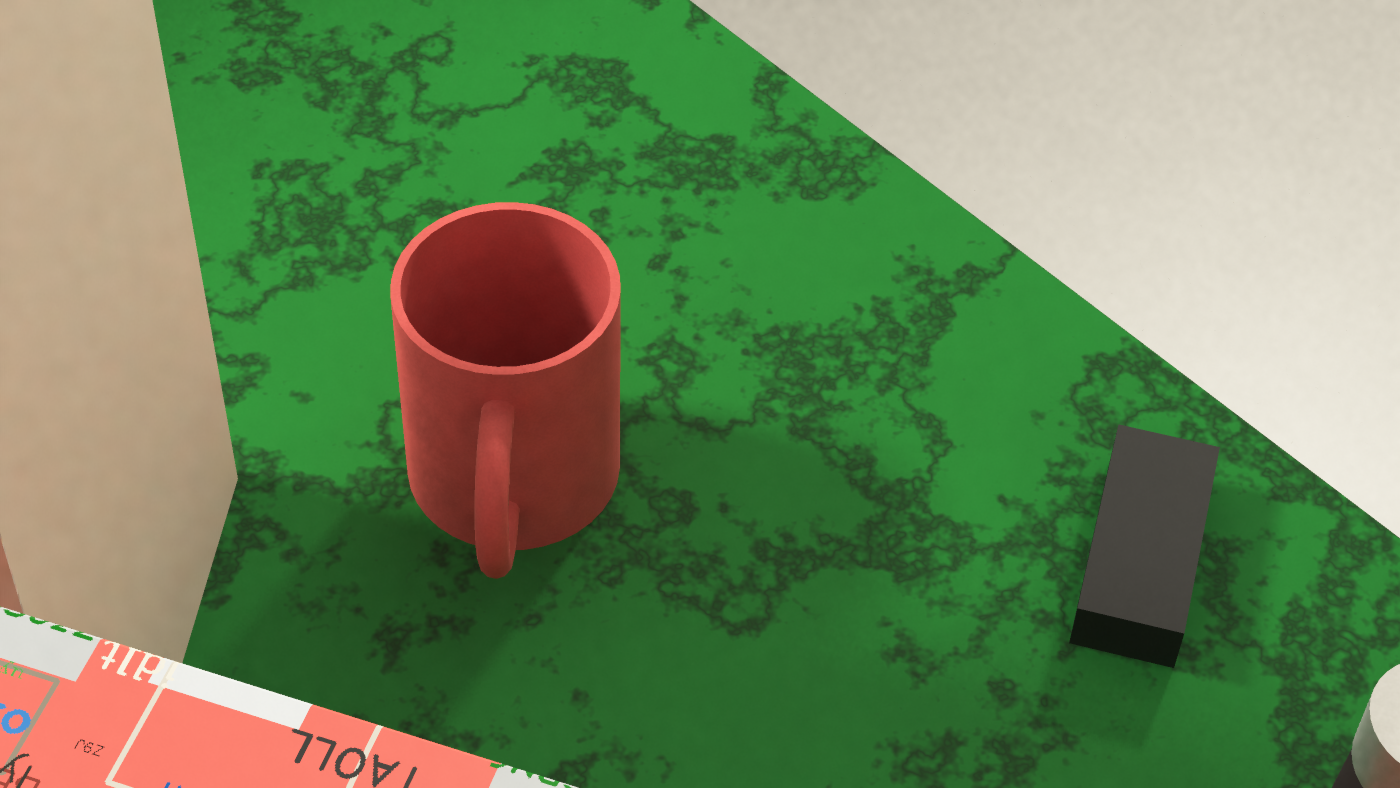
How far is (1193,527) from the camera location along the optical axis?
83.3cm

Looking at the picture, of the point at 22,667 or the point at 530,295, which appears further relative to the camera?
the point at 530,295

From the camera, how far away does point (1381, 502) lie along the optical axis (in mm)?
2026

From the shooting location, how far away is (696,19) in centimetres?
100.1

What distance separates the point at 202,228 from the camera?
3.042ft

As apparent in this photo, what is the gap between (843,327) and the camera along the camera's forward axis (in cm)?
90.6

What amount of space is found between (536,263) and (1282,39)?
1.64 meters

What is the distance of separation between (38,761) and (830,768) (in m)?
0.39

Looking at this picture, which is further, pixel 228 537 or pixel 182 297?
pixel 228 537

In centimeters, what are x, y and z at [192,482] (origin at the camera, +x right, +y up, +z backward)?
(-15.3, -2.7, -80.0)

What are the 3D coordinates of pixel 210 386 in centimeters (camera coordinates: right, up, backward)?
(-14.9, 0.2, -80.9)

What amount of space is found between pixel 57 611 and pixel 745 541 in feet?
0.81

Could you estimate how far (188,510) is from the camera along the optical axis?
79.9cm

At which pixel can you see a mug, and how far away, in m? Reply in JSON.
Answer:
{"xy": [512, 415], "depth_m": 0.784}

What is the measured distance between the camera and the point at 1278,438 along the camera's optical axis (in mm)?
2062

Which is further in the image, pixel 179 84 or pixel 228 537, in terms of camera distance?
pixel 179 84

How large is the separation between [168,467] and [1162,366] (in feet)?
1.11

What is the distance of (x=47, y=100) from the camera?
2.039 feet
